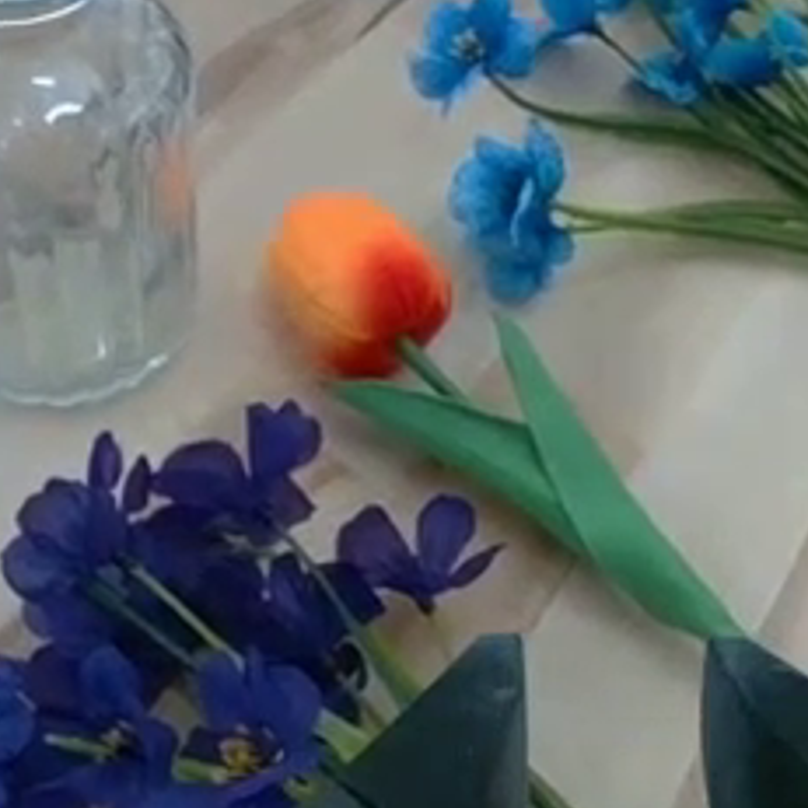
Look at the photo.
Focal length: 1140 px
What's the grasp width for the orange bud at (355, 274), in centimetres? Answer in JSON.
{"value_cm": 3.8}
